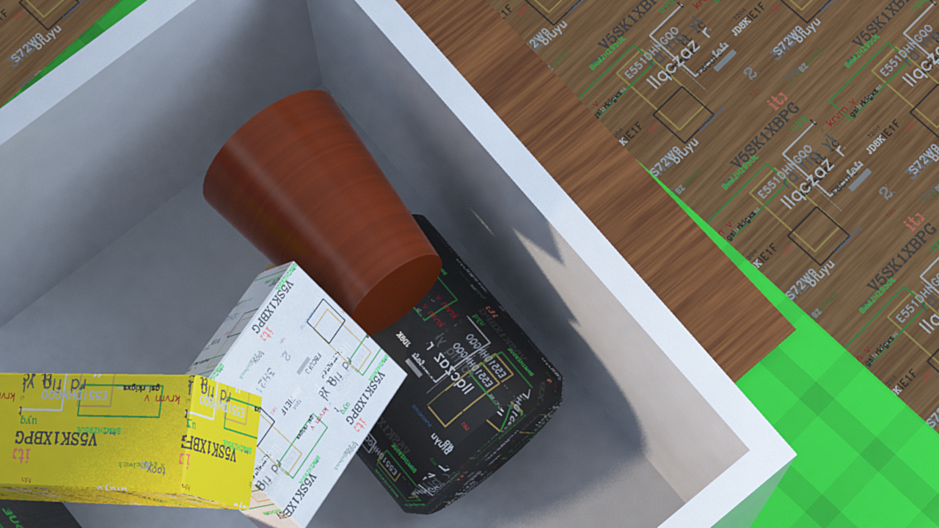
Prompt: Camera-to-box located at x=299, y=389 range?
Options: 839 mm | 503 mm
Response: 839 mm

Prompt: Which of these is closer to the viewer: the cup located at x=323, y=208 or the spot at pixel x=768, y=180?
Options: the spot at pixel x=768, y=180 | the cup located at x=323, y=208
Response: the cup located at x=323, y=208

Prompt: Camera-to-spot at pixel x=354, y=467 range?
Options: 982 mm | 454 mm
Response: 982 mm

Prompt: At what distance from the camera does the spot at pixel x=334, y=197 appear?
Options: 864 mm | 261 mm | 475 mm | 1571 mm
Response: 864 mm

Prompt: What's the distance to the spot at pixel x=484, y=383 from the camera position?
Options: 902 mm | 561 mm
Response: 902 mm

